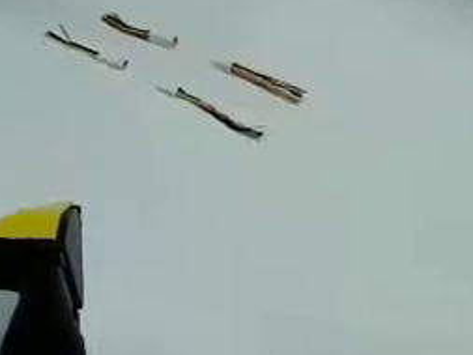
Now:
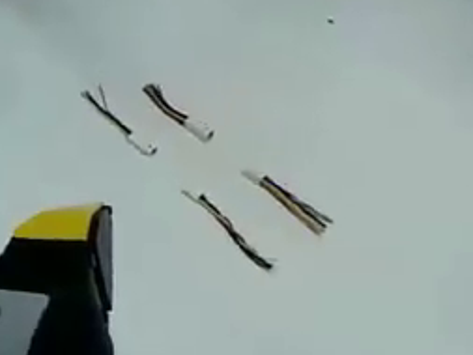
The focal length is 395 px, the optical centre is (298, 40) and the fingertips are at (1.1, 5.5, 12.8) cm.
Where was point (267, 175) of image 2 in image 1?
[235, 61]
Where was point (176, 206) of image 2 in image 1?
[155, 102]
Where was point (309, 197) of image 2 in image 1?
[278, 75]
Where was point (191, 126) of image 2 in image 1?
[155, 37]
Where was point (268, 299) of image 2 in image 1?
[263, 167]
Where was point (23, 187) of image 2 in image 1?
[7, 129]
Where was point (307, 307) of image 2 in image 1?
[305, 165]
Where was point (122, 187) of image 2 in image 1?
[99, 101]
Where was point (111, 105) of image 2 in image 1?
[74, 36]
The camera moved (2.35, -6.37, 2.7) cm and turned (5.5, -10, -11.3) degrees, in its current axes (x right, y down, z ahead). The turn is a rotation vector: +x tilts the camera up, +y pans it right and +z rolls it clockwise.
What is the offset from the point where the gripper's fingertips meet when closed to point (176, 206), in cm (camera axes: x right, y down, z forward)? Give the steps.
In image 1: (155, 102)
Lens distortion: too large to triangulate
Estimated depth ≈ 26.1 cm
Right of the camera ≈ -8.9 cm
Down from the camera ≈ 12.1 cm
Offset = (right, down, depth) - fingertips = (-8.9, 12.1, 26.1) - (1.1, 5.5, 12.8) = (-10.0, 6.6, 13.3) cm
Between the fingers? no
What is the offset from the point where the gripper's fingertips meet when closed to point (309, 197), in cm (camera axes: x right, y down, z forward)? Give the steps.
In image 1: (278, 75)
Lens distortion: too large to triangulate
Estimated depth ≈ 30.5 cm
Right of the camera ≈ 0.9 cm
Down from the camera ≈ 12.8 cm
Offset = (right, down, depth) - fingertips = (0.9, 12.8, 30.5) - (1.1, 5.5, 12.8) = (-0.2, 7.3, 17.7) cm
Between the fingers? no
